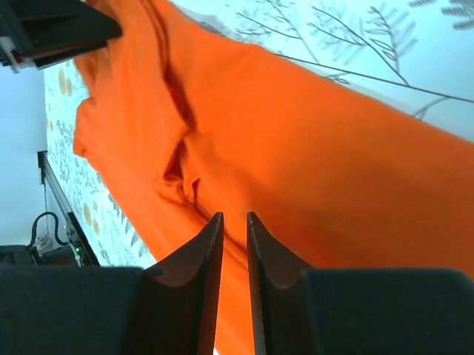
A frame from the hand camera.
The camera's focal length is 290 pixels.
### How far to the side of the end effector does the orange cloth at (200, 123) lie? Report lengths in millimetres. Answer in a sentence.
Taken left-right from the claw, the orange cloth at (200, 123) is located 25 mm to the left.

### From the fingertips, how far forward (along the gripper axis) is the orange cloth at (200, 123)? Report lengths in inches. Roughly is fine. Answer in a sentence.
Projected onto the approach axis, the distance from the fingertips to the orange cloth at (200, 123) comes to 3 in.

